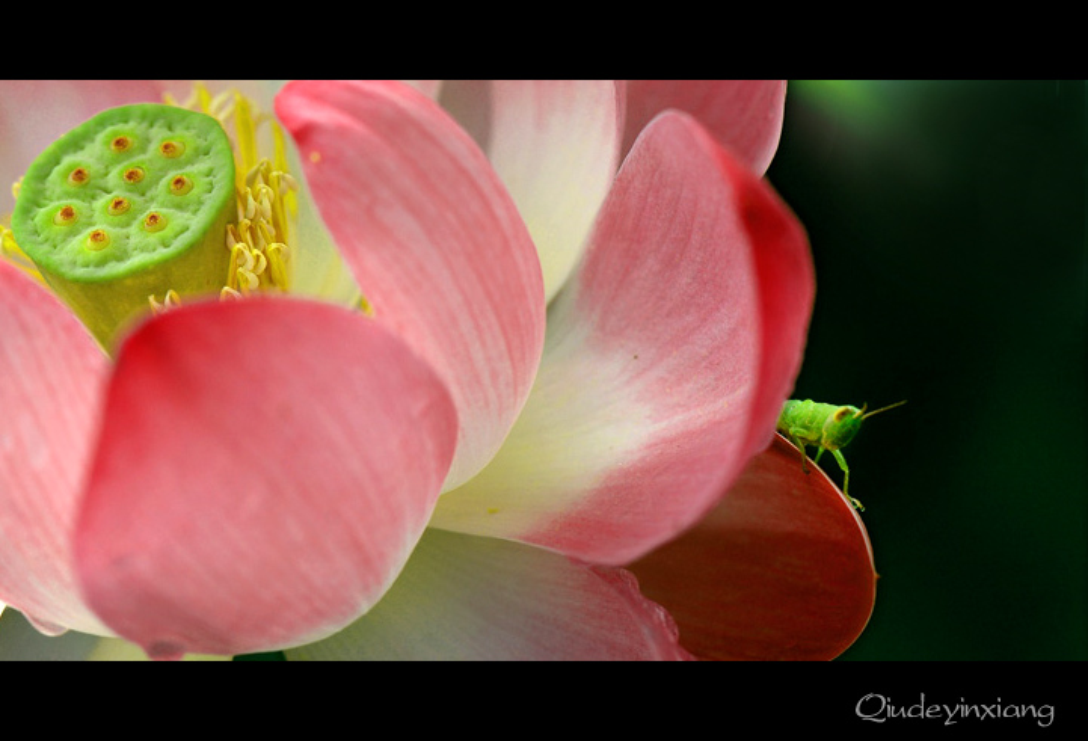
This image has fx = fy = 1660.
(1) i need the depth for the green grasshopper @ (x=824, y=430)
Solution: 24.2 cm
